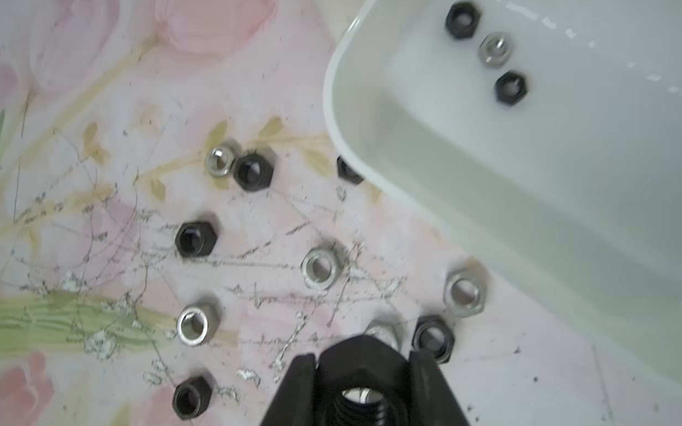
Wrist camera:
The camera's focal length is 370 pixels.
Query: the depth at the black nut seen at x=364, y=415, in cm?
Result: Looks like 9.8 centimeters.
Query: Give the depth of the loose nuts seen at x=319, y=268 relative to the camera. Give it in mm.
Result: About 258 millimeters from the camera.
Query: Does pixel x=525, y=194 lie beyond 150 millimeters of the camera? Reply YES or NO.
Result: YES
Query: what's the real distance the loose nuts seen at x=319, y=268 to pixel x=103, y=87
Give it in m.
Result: Around 0.234 meters.
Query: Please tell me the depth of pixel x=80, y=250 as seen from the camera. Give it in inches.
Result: Close to 11.9 inches.
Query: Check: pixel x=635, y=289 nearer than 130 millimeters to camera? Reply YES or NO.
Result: NO
